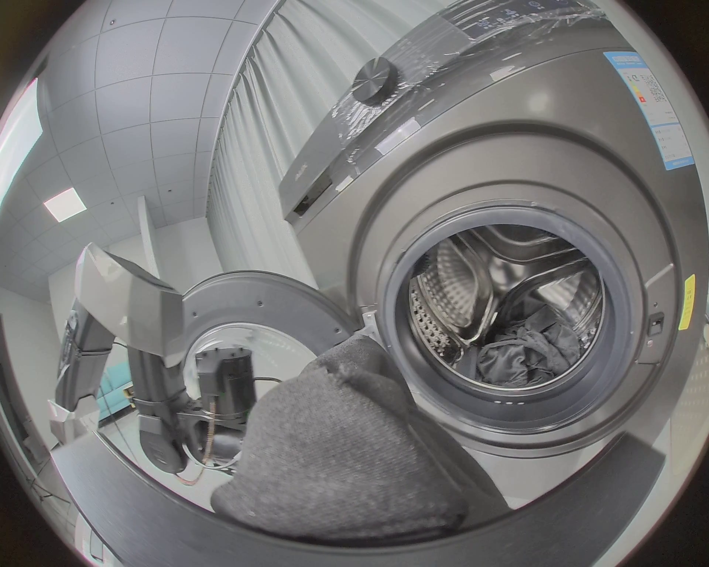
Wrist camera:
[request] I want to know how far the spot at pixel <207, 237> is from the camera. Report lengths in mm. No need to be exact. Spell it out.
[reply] Three thousand two hundred thirteen millimetres.
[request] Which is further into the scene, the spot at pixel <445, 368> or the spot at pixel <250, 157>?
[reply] The spot at pixel <250, 157>.
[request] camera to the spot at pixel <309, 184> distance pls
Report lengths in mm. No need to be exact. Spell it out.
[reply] Two hundred eighty-one millimetres.
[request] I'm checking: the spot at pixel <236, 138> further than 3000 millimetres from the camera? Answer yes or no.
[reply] No.
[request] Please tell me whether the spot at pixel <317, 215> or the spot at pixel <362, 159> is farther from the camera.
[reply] The spot at pixel <317, 215>.
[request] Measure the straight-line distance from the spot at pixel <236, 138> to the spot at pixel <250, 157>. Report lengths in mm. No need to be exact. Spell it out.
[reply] Four hundred seventy-nine millimetres.
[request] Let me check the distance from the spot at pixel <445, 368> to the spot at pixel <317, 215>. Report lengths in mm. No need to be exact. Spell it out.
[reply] Three hundred sixty-four millimetres.
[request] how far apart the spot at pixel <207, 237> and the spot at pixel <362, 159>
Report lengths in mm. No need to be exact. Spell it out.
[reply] Four thousand two hundred eighty-six millimetres.
